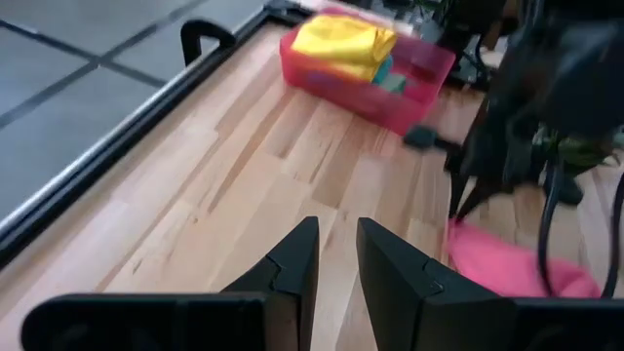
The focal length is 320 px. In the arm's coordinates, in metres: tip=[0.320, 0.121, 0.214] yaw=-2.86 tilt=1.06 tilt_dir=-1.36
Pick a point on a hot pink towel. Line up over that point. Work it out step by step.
Hot pink towel: at (492, 262)
Where the gripper would land: below the picture
Gap right in the picture ~ 0.222 m
Gap up in the picture ~ 0.103 m
Picture right, in the arm's axes = (cos(yaw), sin(yaw)) = (cos(-2.86), sin(-2.86)) = (-0.961, -0.278)
Picture up, in the arm's axes = (-sin(yaw), cos(yaw)) = (0.278, -0.961)
Move = gap right * picture right + gap up * picture up = 0.222 * (-0.961, -0.278) + 0.103 * (0.278, -0.961) = (-0.185, -0.161) m
Goal = tip + move = (0.320, 0.121) + (-0.185, -0.161) = (0.135, -0.040) m
Distance to move = sqrt((-0.185)**2 + (-0.161)**2) = 0.245 m
Lined up to begin with (within 0.02 m)? 0.245 >= 0.02, so no
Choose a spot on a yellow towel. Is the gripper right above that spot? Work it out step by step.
Yellow towel: at (338, 39)
Where the gripper would land: below the picture
Gap right in the picture ~ 0.045 m
Gap up in the picture ~ 0.427 m
Picture right, in the arm's axes = (cos(yaw), sin(yaw)) = (cos(-2.86), sin(-2.86)) = (-0.961, -0.278)
Picture up, in the arm's axes = (-sin(yaw), cos(yaw)) = (0.278, -0.961)
Move = gap right * picture right + gap up * picture up = 0.045 * (-0.961, -0.278) + 0.427 * (0.278, -0.961) = (0.075, -0.423) m
Goal = tip + move = (0.320, 0.121) + (0.075, -0.423) = (0.395, -0.302) m
Distance to move = sqrt(0.075**2 + (-0.423)**2) = 0.430 m
Lined up (within 0.02 m)? 0.430 >= 0.02, so no
